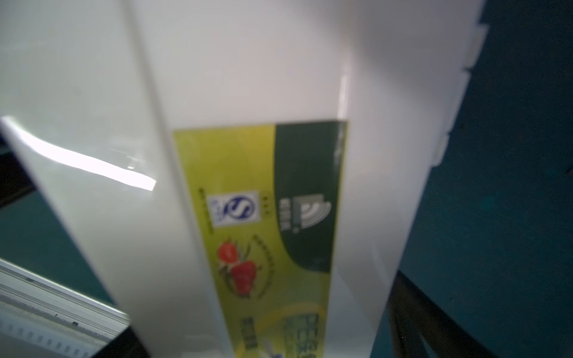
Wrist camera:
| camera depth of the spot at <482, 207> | 16.6 centimetres |
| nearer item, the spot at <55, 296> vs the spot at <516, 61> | the spot at <516, 61> |
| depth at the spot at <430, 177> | 15.7 centimetres |
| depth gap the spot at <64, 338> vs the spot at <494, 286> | 4.2 centimetres |
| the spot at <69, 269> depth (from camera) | 20.5 centimetres |
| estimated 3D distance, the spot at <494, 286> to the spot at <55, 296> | 46.2 centimetres |
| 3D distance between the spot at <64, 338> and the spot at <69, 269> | 11.1 centimetres |
